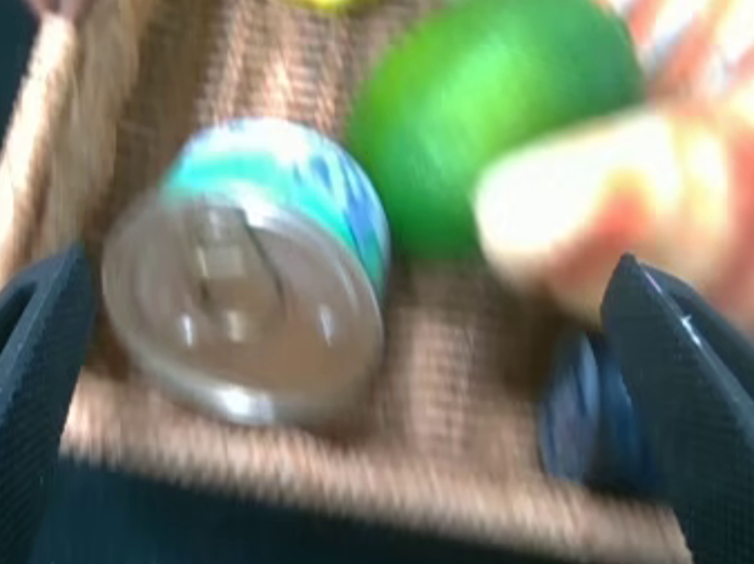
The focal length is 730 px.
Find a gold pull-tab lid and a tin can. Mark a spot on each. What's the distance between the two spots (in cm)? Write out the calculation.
Gold pull-tab lid: pixel (242, 295), depth ≈ 15.1 cm
Tin can: pixel (246, 250), depth ≈ 14.8 cm
Offset across the image ≈ 0.9 cm
Depth offset = 15.1 − 14.8 = 0.3 cm
Straight-line distance = √(offset across the image² + depth offset²) = √(0.9² + 0.3²) = 0.9 cm
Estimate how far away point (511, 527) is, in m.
0.150
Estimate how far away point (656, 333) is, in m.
0.112
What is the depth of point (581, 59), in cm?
16.4
